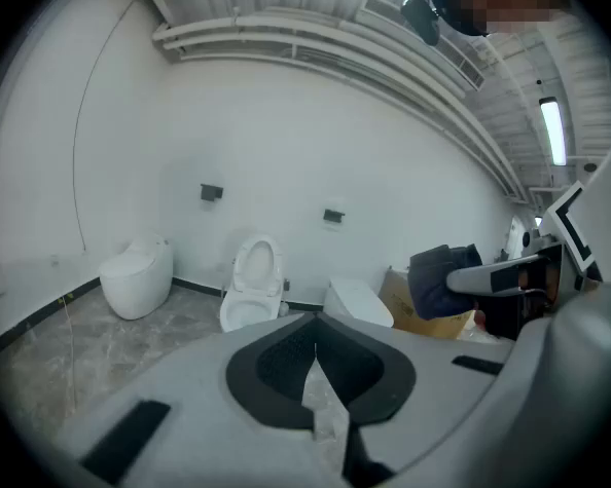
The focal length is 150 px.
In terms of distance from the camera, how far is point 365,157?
1.359 metres

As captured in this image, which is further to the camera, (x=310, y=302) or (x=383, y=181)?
(x=310, y=302)

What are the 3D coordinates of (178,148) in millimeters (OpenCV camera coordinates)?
(-1238, -908, 1110)

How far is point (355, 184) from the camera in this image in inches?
55.64

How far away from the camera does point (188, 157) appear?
1.155 meters

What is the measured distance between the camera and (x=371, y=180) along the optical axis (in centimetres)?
142.0

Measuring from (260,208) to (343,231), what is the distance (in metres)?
0.821

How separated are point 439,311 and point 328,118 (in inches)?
66.46

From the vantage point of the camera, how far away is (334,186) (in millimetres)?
1398

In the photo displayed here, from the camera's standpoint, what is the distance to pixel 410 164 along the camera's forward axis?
141.9 cm

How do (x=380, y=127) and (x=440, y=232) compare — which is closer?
(x=380, y=127)

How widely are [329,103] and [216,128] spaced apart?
1117 mm

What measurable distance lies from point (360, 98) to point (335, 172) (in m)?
0.909

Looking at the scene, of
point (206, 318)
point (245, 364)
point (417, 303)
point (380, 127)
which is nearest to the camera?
point (245, 364)

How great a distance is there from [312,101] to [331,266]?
167.9 cm

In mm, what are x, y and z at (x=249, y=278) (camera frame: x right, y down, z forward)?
(-425, 268, 1138)

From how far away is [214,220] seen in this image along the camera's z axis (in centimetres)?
133.8

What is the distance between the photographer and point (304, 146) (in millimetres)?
1276

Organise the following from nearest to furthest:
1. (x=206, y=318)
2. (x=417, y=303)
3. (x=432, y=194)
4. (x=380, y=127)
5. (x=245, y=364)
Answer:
(x=245, y=364) → (x=417, y=303) → (x=206, y=318) → (x=380, y=127) → (x=432, y=194)

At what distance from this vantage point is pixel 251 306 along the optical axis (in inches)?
42.24

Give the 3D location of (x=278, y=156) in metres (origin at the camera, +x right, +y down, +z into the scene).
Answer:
(-0.250, -0.787, 1.274)

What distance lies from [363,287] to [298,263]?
66.6cm

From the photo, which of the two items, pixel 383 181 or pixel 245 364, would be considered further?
pixel 383 181
